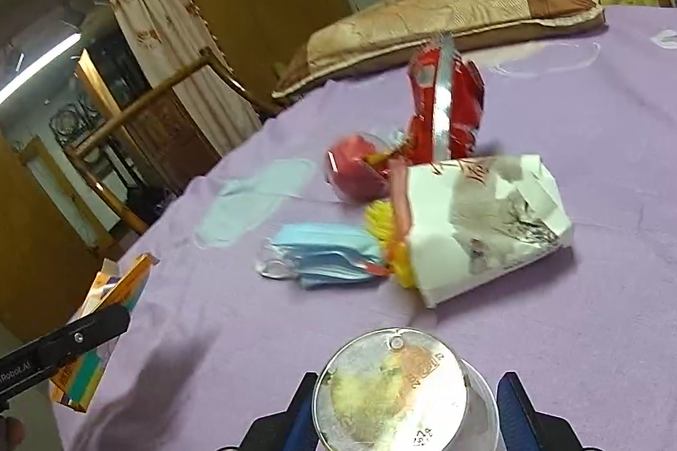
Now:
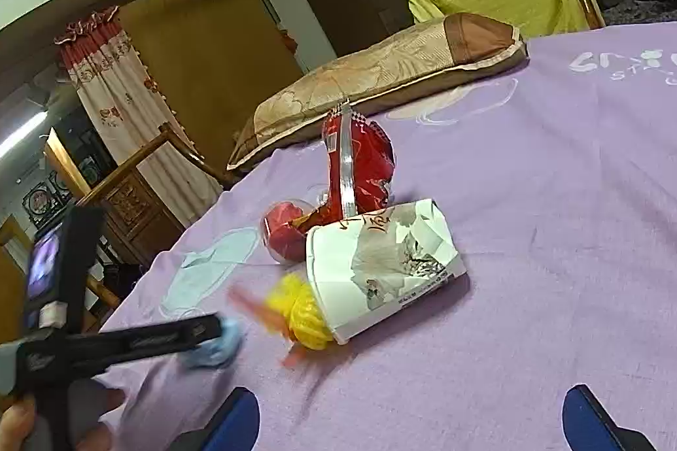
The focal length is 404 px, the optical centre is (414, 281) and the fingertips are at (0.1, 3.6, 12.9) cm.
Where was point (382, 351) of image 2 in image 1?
[474, 319]
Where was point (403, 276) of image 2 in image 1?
[509, 239]
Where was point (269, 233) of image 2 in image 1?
[335, 167]
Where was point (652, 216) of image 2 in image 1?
out of view
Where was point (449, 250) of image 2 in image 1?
[562, 217]
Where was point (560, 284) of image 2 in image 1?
[670, 273]
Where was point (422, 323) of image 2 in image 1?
[519, 293]
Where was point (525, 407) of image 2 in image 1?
[638, 405]
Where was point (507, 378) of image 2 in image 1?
[619, 370]
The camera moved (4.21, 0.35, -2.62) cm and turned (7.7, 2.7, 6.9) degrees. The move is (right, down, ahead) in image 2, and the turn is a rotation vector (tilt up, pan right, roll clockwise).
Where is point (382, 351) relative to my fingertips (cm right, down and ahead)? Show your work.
Same point in image 1: (474, 319)
Lens distortion: small
Without the rotation = (474, 319) rotated by (-7.7, -2.7, -6.9) degrees = (463, 368)
Shift in x = 463 − 382 = 81 px
Pixels from centre = 463 − 414 = 49 px
Depth = (focal length × move right − pixels from centre × move ahead) ÷ shift = (404 × 4.21 − 49 × (-2.62)) ÷ 81 = (1700.84 − (-128.38)) ÷ 81 = 1829.22 ÷ 81 = 22.6 cm
Right of the camera = (x − centre x) × depth ÷ focal length = (382 − 414) × 22.6 ÷ 404 = -1.8 cm
Down from the camera = (y − centre y) × depth ÷ focal length = (351 − 281) × 22.6 ÷ 404 = 3.9 cm
Offset = (right, down, depth) − fingertips = (-1.8, 3.9, 22.6) − (0.1, 3.6, 12.9) = (-1.9, 0.3, 9.7) cm
Is that point where the fingertips would close? no
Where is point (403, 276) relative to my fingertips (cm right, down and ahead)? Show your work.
Same point in image 1: (509, 239)
Lens distortion: small
Without the rotation = (509, 239) rotated by (-7.7, -2.7, -6.9) degrees = (486, 284)
Shift in x = 486 − 403 = 83 px
Pixels from centre = 486 − 414 = 72 px
Depth = (focal length × move right − pixels from centre × move ahead) ÷ shift = (404 × 4.21 − 72 × (-2.62)) ÷ 83 = (1700.84 − (-188.64)) ÷ 83 = 1889.48 ÷ 83 = 22.8 cm
Right of the camera = (x − centre x) × depth ÷ focal length = (403 − 414) × 22.8 ÷ 404 = -0.6 cm
Down from the camera = (y − centre y) × depth ÷ focal length = (276 − 281) × 22.8 ÷ 404 = -0.3 cm
Offset = (right, down, depth) − fingertips = (-0.6, -0.3, 22.8) − (0.1, 3.6, 12.9) = (-0.7, -3.9, 9.9) cm
Is that point where the fingertips would close? no
